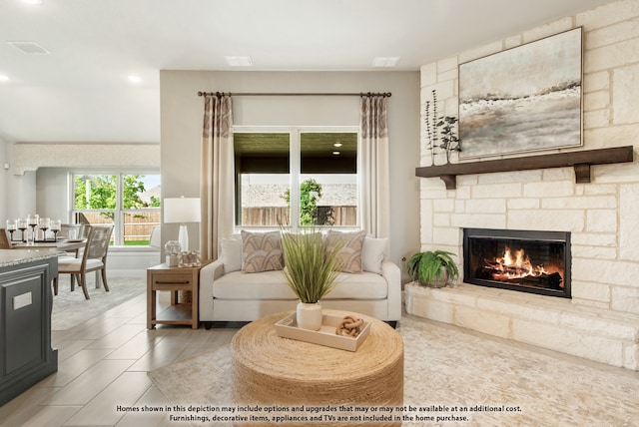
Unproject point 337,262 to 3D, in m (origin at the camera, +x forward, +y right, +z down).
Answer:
(3.25, 0.18, 0.49)

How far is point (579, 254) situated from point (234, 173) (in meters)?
3.64

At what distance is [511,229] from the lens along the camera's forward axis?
320cm

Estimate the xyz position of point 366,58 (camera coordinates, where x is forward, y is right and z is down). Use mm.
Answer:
(3611, 527, -1726)

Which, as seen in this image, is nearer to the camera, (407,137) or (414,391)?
(414,391)

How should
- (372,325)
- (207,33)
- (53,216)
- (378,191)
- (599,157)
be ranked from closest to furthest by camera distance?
(372,325) < (599,157) < (207,33) < (378,191) < (53,216)

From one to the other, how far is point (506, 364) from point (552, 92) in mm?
2359

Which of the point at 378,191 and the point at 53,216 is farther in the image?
the point at 53,216

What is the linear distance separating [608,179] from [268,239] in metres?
3.06

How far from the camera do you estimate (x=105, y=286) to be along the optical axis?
14.9ft

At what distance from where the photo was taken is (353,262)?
10.6ft

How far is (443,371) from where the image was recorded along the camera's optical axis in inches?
87.9

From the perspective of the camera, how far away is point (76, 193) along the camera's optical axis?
19.7 ft

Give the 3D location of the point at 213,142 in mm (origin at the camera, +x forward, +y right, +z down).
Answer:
(3896, -1275, -856)

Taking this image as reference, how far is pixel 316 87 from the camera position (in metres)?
3.96

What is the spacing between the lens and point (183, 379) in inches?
82.9

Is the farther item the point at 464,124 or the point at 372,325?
the point at 464,124

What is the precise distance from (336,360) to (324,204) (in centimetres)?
277

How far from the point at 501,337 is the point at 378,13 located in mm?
3010

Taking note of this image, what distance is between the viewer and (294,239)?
1.77 metres

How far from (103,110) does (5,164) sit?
221 centimetres

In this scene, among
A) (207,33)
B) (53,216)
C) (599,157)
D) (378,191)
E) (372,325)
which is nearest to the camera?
(372,325)

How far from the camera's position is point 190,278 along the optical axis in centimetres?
305
